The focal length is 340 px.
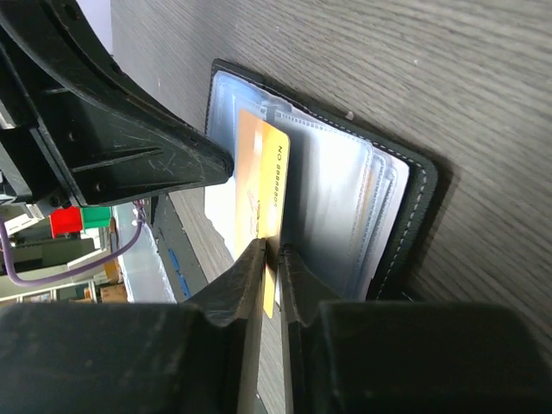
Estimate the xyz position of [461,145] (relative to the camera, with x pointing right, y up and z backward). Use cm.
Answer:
(4.7, 1.6, -8.5)

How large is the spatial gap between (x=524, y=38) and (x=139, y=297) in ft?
2.35

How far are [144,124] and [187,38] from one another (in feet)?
0.39

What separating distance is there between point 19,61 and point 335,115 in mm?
140

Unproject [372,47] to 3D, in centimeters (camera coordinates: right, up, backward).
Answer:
(3.0, 5.0, -10.5)

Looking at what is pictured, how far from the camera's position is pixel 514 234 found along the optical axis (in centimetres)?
7.7

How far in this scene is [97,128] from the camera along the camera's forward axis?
0.17m

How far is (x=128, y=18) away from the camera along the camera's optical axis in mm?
422

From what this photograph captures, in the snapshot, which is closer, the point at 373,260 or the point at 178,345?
the point at 178,345

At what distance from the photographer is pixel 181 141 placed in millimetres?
172

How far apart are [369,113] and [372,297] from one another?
61mm

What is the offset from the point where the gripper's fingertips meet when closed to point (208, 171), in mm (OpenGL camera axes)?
(-34, 37, -31)

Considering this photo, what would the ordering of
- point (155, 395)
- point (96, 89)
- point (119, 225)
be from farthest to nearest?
point (119, 225)
point (96, 89)
point (155, 395)

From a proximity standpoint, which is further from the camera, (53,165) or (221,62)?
(221,62)

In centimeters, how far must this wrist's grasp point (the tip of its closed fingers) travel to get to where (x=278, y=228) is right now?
1.9

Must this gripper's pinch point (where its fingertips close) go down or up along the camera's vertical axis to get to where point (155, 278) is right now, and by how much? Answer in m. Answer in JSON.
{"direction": "down", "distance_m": 0.085}

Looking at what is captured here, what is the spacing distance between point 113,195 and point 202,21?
12.7 centimetres

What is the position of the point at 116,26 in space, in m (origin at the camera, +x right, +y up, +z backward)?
(-0.246, 0.276, -0.512)

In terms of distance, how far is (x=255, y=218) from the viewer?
15.5 centimetres

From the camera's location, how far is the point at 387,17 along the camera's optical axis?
0.325ft

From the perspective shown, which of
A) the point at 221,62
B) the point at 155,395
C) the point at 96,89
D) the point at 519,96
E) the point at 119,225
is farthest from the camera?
the point at 119,225

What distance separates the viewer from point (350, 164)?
111 mm

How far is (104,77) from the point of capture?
0.554 feet

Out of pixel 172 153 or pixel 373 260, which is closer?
pixel 373 260

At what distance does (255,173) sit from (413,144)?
0.07 metres

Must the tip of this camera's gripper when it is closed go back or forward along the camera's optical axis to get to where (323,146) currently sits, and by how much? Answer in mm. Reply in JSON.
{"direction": "back", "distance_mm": 28}

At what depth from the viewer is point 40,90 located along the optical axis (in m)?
0.15
